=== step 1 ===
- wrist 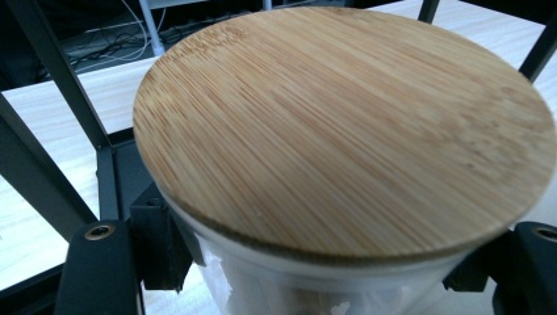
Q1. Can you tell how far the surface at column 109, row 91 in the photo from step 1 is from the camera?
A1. 29.1 cm

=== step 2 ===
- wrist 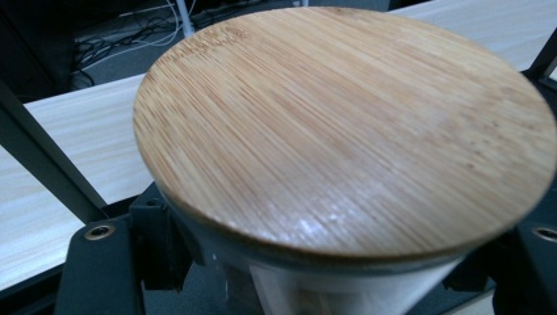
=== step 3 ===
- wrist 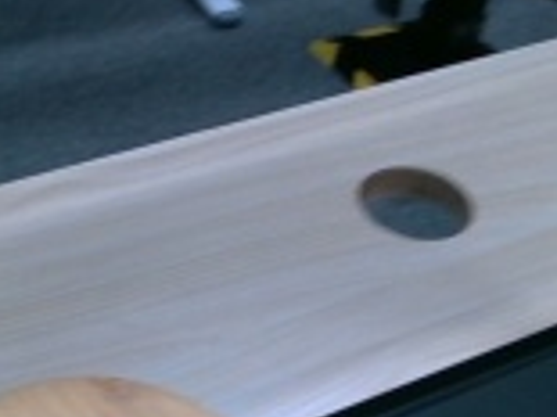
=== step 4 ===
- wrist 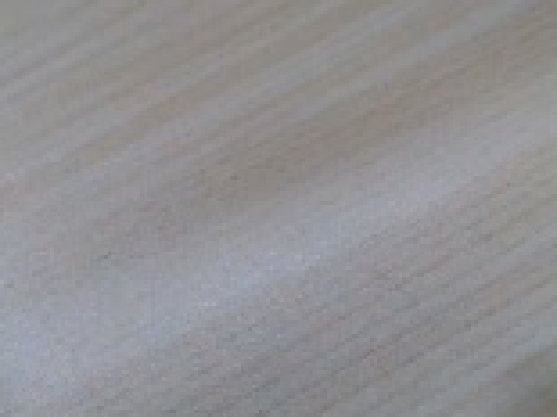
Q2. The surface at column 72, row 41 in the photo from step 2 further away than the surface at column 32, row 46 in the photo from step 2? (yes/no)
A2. yes

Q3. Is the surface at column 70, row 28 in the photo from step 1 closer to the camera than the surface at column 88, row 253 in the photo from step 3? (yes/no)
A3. no

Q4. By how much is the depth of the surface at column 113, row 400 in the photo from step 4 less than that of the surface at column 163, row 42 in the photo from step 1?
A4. 174.9 cm

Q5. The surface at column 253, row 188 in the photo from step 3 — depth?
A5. 35.2 cm

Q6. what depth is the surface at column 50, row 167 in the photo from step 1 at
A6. 9.3 cm

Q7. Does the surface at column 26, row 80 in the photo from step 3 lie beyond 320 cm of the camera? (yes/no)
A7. no

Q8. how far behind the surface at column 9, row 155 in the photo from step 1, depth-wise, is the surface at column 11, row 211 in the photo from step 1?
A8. 10.4 cm

